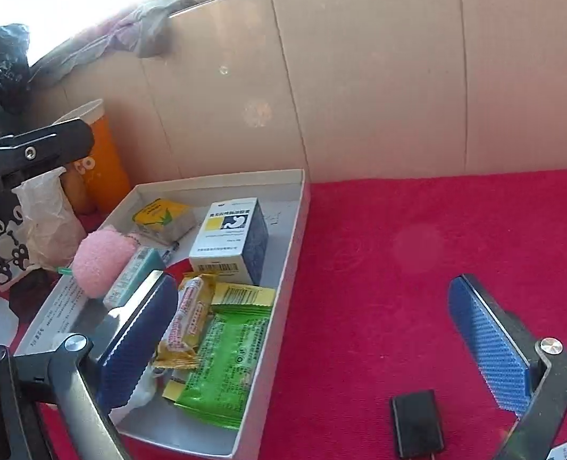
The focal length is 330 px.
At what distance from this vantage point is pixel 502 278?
0.231m

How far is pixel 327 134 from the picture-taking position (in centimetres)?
37.2

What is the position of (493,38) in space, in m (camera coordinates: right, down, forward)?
(0.216, -0.193, 0.244)

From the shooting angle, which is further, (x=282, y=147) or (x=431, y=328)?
(x=282, y=147)

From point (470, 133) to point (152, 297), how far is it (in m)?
0.361

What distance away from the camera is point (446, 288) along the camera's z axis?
24.5cm

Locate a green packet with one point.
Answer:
[221, 366]

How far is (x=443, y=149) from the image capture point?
13.46 inches

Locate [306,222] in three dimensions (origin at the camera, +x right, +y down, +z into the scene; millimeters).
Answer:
(24, -8, 354)

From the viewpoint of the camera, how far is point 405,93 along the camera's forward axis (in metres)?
0.315

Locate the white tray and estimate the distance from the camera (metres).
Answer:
[288, 265], 0.269 metres

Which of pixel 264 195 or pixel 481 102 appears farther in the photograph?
pixel 264 195

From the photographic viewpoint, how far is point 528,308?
20.1 centimetres

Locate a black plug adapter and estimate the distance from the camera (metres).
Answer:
(418, 427), 0.154 metres

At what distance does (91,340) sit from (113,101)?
455mm

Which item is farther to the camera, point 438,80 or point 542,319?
point 438,80

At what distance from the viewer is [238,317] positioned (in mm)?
241

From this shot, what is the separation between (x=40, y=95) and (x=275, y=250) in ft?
1.738

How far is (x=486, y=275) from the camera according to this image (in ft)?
0.785

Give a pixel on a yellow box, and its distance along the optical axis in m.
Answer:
(160, 214), 0.375 m

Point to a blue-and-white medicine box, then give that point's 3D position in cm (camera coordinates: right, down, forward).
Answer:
(232, 238), at (-4.4, 0.8, 28.0)

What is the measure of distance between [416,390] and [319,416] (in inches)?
2.64

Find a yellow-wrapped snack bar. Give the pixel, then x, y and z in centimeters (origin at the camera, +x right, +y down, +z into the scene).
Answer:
(186, 326), at (-6.9, 7.0, 22.1)
